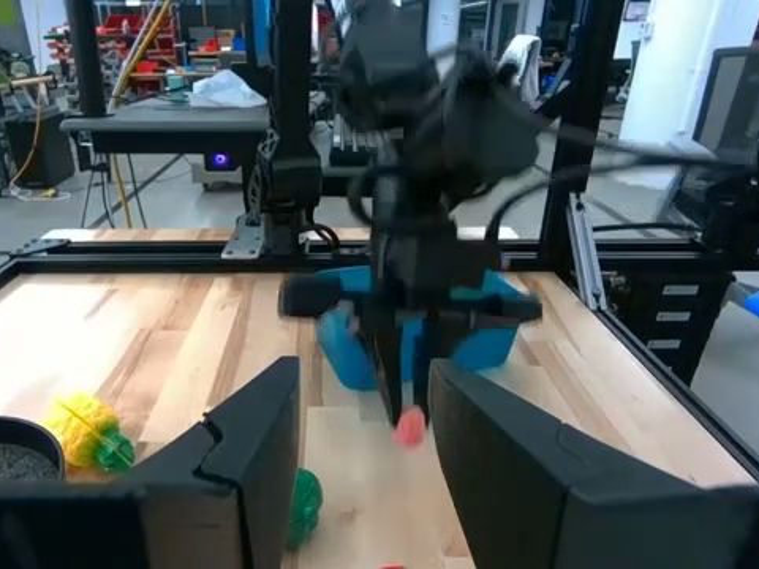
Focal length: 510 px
How long is a straight line from the fingertips to the yellow toy, in cm? Number only.
Answer: 38.0
